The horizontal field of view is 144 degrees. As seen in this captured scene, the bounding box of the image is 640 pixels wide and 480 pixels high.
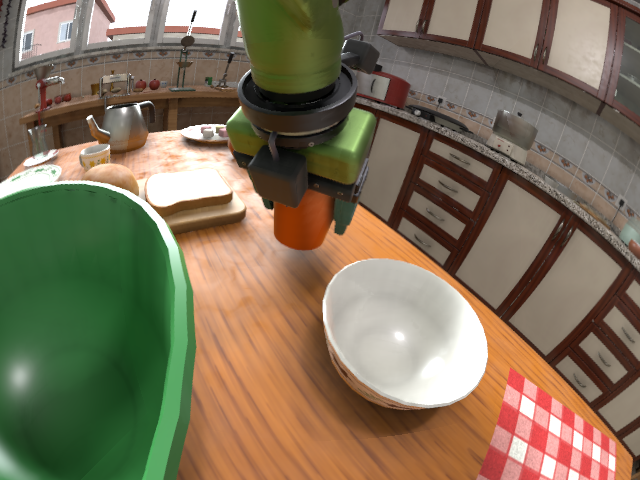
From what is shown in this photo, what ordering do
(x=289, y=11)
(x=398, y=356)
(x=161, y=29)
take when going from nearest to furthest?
1. (x=289, y=11)
2. (x=398, y=356)
3. (x=161, y=29)

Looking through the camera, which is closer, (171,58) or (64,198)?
(64,198)

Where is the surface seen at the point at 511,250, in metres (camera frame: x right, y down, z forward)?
(1.022, 0.056, 1.097)

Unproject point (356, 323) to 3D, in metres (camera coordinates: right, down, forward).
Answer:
(0.031, 0.071, 0.207)

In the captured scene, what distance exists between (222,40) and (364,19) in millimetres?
1528

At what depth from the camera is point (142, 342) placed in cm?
12.4

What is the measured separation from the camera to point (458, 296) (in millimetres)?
195

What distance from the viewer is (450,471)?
0.369 ft

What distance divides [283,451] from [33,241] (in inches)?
8.95

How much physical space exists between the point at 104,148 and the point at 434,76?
2267 mm

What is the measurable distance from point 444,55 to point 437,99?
41.2cm

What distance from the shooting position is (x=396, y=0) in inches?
54.17

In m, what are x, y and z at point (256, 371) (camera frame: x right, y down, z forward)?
(-0.046, 0.094, 0.163)

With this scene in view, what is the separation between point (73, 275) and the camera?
127 millimetres

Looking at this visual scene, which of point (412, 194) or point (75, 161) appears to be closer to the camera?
point (75, 161)

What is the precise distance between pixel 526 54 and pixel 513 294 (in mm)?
1430

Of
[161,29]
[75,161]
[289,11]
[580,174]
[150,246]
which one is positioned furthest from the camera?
[161,29]

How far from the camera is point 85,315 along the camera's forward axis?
128mm

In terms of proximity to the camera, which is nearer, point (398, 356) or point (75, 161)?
point (398, 356)

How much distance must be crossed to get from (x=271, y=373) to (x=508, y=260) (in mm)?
1422

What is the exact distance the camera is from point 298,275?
0.256 metres

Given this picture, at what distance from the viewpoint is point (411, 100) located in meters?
1.934

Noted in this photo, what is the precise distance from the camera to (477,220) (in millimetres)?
1235
